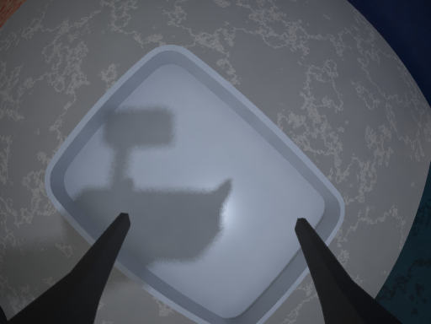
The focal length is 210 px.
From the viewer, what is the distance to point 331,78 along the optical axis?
0.241 m

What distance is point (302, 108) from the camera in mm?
229

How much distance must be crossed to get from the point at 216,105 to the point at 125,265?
0.177 meters

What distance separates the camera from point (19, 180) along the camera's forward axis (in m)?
0.170

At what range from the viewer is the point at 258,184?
0.210 metres

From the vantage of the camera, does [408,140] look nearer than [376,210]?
No

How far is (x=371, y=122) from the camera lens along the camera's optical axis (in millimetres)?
249

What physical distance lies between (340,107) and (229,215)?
0.661 ft

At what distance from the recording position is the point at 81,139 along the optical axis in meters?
0.172

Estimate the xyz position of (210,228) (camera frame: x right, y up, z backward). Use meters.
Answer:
(-0.005, -0.065, -0.199)

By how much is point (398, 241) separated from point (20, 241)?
56.0cm

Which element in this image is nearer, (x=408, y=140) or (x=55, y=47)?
(x=55, y=47)

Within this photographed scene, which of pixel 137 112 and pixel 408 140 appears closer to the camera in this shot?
pixel 137 112

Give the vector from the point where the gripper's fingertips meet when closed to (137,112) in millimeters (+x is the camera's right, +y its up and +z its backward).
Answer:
(-76, 80, -94)

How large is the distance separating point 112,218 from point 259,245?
0.153m

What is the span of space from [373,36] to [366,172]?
0.277 metres

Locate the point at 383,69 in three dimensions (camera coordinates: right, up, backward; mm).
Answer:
(303, 166, -268)

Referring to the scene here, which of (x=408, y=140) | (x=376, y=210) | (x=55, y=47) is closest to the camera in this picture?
(x=55, y=47)

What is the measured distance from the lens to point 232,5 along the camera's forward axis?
22.7 cm

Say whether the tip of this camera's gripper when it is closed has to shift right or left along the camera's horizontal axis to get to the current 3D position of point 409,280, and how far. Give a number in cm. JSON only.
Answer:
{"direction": "right", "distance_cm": 44.8}

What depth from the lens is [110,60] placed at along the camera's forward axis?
198mm

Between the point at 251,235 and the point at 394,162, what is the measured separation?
267mm

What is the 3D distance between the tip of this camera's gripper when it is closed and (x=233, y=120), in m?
0.132

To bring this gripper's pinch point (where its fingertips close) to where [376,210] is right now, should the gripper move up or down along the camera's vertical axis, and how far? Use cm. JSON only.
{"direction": "down", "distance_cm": 4.0}

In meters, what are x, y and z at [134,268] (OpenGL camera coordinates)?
(-0.075, -0.098, -0.167)

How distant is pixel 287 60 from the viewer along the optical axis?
231 mm

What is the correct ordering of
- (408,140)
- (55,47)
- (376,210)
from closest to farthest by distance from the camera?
(55,47) → (376,210) → (408,140)
